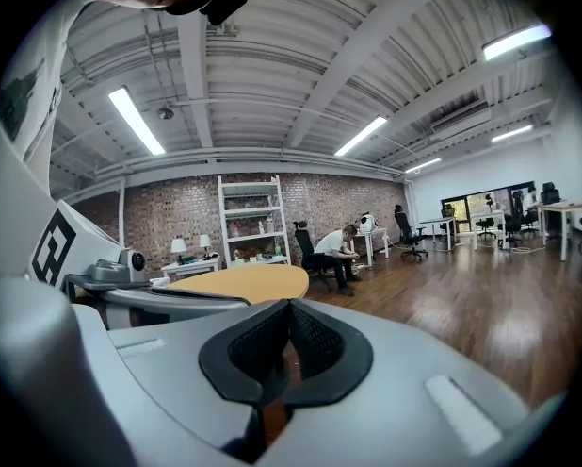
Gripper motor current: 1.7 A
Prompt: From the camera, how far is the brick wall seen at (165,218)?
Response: 215 cm

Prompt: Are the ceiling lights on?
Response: Yes, they're on.

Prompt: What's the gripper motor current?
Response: 1.7 A

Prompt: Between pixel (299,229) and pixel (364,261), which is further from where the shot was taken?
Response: pixel (364,261)

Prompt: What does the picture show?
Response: A gripper's view of a large room with a wooden floor, desks, office chairs, a white shelf and a person sitting bent forward.

